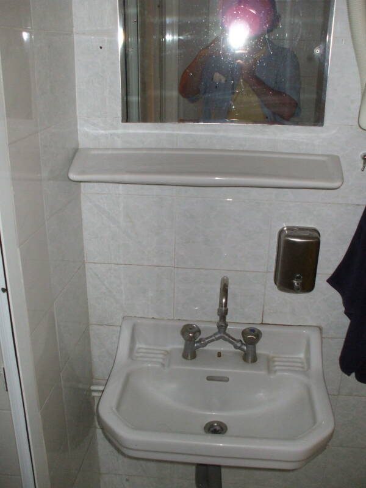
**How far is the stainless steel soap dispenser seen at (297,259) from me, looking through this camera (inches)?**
73.6 inches

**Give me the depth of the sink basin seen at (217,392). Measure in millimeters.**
1926 millimeters

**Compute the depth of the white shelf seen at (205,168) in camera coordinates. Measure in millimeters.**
1766 millimeters

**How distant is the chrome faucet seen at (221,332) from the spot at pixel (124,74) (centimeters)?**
66.7 centimeters

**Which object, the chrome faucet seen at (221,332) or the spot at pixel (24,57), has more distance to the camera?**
The chrome faucet seen at (221,332)

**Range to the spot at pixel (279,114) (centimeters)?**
180.9 centimeters

